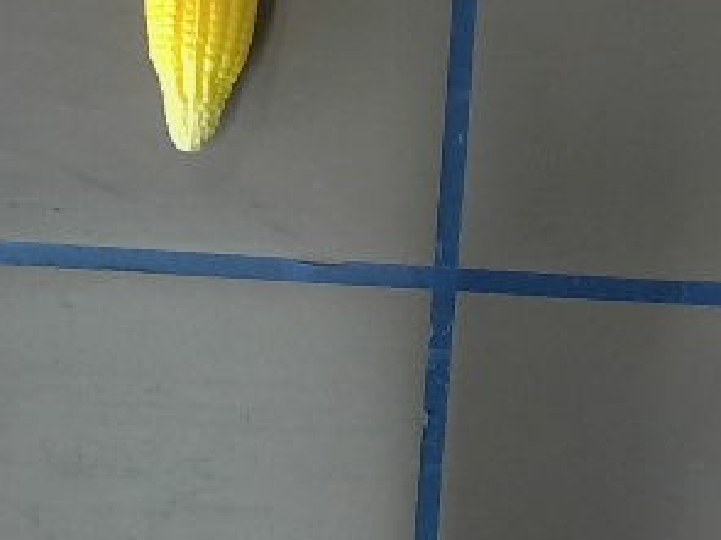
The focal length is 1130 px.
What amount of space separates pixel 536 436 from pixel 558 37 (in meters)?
0.165

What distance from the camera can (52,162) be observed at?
466 mm

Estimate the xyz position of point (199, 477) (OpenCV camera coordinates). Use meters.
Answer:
(-0.069, 0.089, 0.483)

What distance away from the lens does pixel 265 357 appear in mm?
475

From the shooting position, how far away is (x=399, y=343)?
473mm

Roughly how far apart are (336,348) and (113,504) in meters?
0.118

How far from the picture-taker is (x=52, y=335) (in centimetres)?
47.6

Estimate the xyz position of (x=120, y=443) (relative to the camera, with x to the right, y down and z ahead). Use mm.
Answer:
(-102, 74, 482)

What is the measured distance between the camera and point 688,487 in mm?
478

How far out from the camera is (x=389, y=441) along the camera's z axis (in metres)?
0.479

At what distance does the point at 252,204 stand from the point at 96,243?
6.8cm

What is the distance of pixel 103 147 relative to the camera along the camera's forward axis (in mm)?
465

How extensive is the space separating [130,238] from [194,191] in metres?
0.033

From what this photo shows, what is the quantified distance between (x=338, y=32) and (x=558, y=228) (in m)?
0.120

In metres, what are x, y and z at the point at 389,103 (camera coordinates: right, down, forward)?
(0.012, -0.068, 0.460)

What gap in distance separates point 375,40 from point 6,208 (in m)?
0.168

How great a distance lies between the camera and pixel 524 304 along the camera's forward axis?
0.469 m

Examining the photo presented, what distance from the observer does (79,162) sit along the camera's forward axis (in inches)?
18.36
